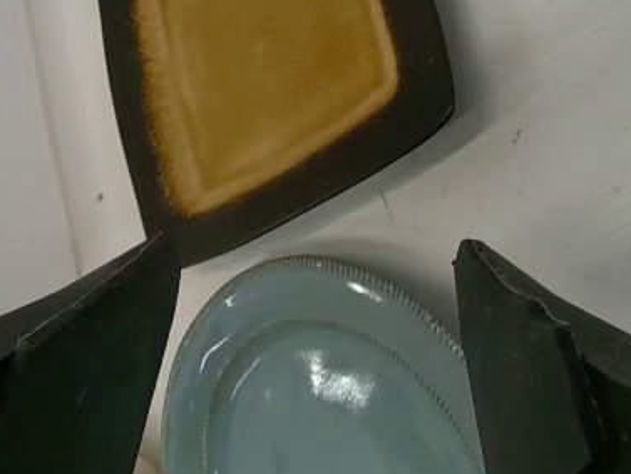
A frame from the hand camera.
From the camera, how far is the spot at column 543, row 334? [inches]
3.6 in.
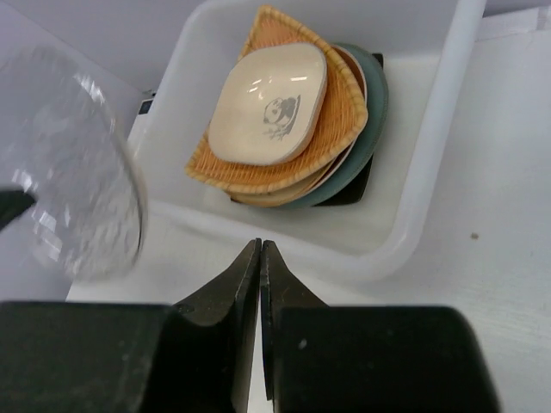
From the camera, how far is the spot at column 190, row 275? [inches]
19.7 in.
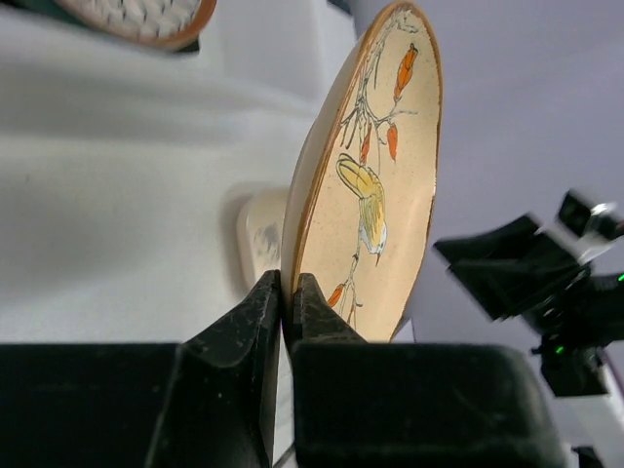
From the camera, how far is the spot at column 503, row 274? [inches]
14.6 in.
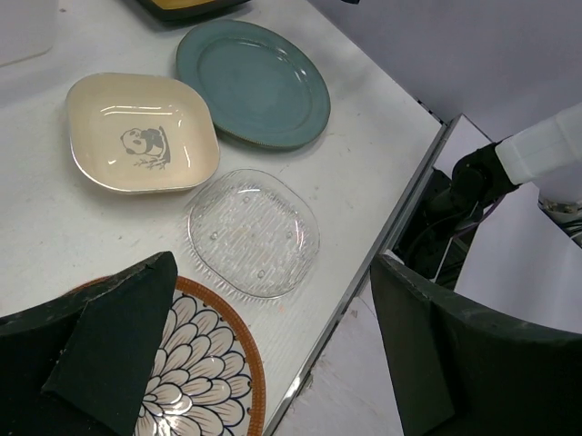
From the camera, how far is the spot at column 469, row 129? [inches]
27.0 in.
